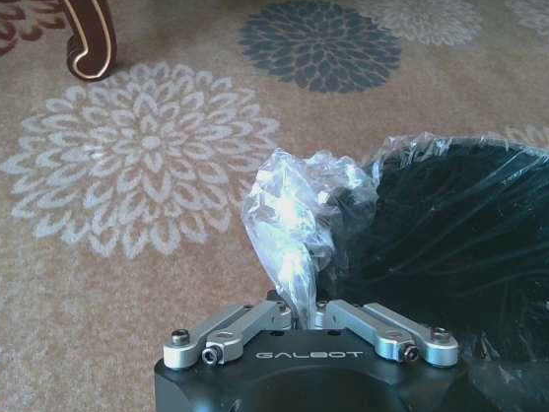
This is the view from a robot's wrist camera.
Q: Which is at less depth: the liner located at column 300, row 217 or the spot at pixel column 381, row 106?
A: the liner located at column 300, row 217
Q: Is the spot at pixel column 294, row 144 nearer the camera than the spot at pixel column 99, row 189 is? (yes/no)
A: no
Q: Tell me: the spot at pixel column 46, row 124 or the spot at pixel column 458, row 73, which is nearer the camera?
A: the spot at pixel column 46, row 124
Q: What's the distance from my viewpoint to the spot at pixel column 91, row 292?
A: 50.7 cm
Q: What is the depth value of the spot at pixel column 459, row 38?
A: 96.2 cm
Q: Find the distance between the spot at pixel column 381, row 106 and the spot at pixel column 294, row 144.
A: 21.9 cm
